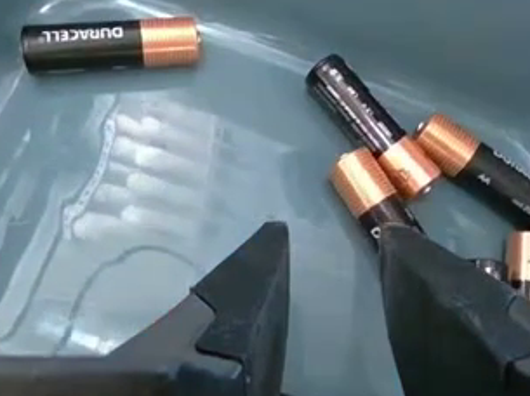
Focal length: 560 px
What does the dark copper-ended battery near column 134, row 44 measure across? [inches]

0.5 inches

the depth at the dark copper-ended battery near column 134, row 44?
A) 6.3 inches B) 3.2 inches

A

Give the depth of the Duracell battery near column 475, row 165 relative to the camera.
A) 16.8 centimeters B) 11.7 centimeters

A

